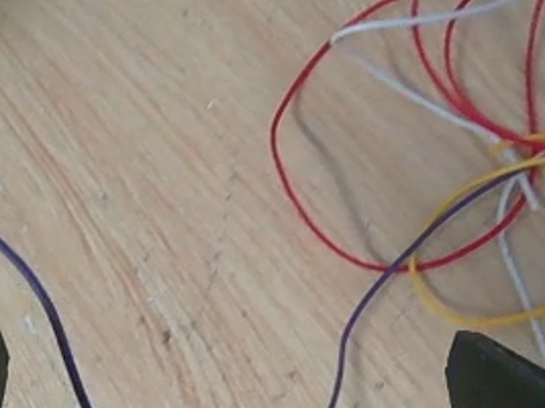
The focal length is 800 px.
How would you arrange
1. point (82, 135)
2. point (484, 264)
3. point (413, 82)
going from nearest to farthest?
point (484, 264)
point (413, 82)
point (82, 135)

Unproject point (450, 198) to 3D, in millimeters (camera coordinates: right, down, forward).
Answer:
(55, -1, 253)

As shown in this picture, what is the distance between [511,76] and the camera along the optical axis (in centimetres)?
26.0

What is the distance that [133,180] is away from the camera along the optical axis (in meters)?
0.279

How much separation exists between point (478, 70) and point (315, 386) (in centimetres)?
11.4

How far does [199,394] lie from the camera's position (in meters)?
0.253

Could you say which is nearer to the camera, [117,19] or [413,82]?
[413,82]

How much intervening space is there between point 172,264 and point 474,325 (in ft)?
0.325

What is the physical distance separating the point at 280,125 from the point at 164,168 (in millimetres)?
43

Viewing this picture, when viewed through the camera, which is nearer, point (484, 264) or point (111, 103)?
point (484, 264)

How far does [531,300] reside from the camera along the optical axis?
9.41 inches

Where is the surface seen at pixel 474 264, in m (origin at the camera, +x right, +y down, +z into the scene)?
(0.062, 0.019, 0.246)

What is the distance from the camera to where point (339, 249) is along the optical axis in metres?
0.255

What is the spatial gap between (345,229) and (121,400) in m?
0.092

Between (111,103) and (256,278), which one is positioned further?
(111,103)

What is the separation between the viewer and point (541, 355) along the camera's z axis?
234 mm

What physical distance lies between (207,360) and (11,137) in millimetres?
113

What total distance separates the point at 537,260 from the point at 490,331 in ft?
0.085

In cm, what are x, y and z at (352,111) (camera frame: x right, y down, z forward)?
(2.6, -3.0, 26.9)

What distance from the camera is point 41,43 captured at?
30.4 centimetres

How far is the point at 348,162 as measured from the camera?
0.264 meters

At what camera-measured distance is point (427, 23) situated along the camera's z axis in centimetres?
27.2

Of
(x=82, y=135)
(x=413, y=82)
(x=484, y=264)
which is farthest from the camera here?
(x=82, y=135)
